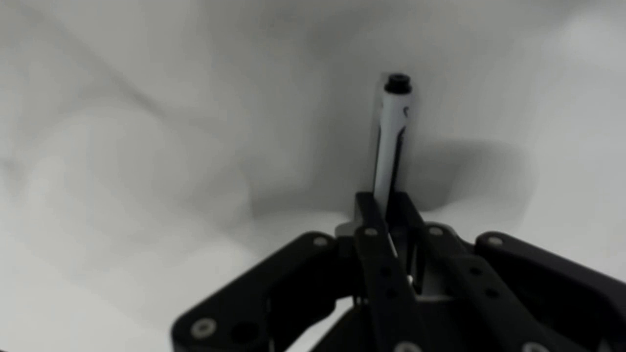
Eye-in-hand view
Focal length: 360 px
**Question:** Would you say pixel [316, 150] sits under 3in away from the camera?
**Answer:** no

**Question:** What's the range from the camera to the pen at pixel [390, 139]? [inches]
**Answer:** approximately 5.8in

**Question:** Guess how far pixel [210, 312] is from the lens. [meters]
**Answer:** approximately 0.089m

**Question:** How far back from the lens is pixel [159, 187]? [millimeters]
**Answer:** approximately 169mm

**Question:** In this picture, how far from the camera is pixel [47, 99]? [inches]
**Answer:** approximately 5.7in

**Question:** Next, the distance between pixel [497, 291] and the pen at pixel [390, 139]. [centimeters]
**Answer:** approximately 7.3cm

